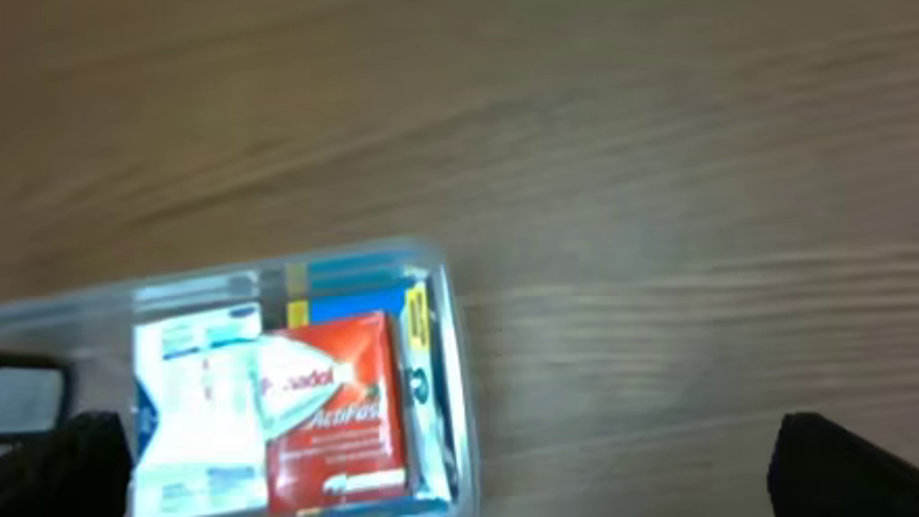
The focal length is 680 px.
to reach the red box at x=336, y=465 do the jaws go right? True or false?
false

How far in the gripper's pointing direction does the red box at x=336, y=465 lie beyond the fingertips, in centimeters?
That'd be 16.5 centimeters.

